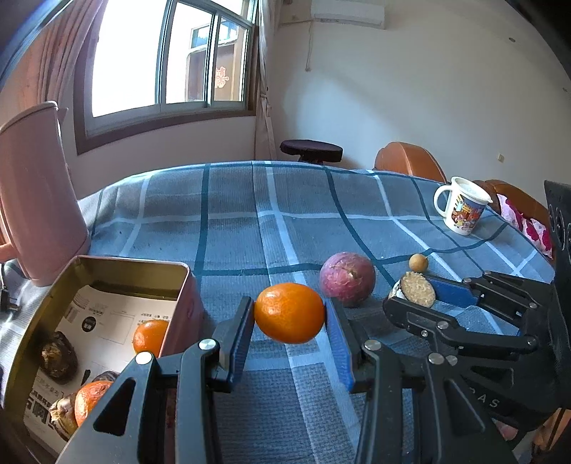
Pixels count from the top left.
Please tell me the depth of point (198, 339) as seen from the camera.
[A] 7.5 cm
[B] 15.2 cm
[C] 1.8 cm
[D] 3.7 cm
[B] 15.2 cm
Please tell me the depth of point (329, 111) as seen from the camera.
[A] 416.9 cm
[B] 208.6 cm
[B] 208.6 cm
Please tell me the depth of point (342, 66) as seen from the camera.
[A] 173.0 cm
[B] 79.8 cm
[A] 173.0 cm
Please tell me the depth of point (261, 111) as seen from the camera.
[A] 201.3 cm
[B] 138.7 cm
[A] 201.3 cm
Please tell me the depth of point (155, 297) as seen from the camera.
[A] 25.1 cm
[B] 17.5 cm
[B] 17.5 cm
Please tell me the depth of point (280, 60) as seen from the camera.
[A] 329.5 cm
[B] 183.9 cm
[B] 183.9 cm
